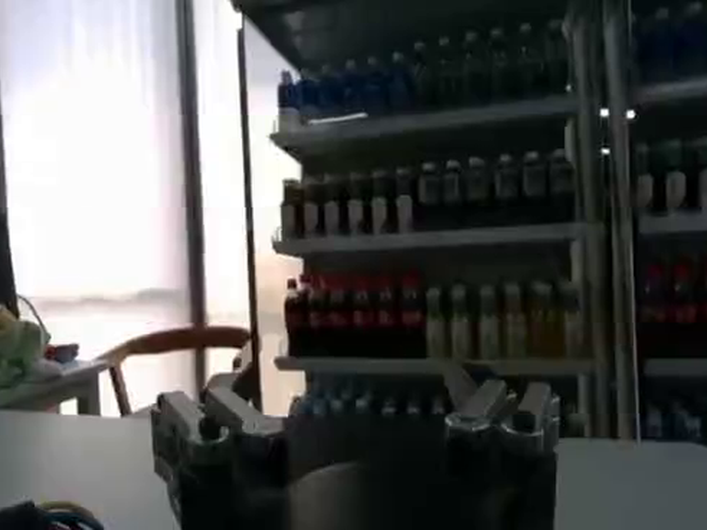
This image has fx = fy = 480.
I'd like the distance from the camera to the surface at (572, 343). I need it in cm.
125.5 centimeters.

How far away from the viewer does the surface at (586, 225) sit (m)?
1.247 meters.

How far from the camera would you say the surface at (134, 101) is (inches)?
90.1 inches.

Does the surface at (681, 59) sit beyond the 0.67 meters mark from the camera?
Yes.

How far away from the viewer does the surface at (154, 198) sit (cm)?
227.2 centimeters.

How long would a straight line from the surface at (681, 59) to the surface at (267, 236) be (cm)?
154.9 centimeters.

